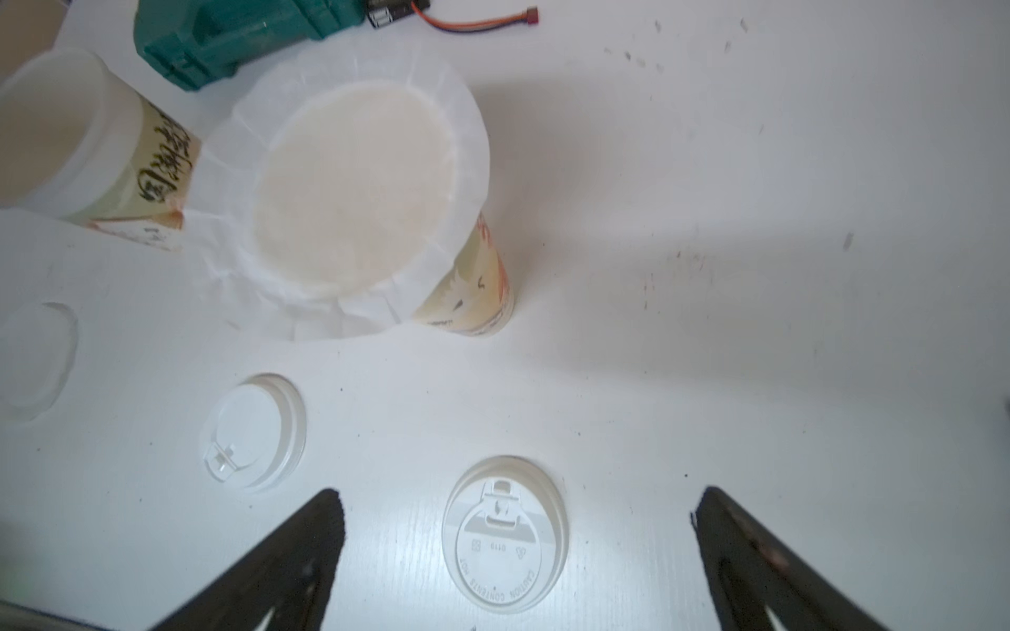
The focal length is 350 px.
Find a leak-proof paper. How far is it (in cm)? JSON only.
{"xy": [354, 186], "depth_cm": 13.8}
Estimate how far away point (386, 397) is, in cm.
30.1
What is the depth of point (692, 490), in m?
0.243
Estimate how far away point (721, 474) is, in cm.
24.2
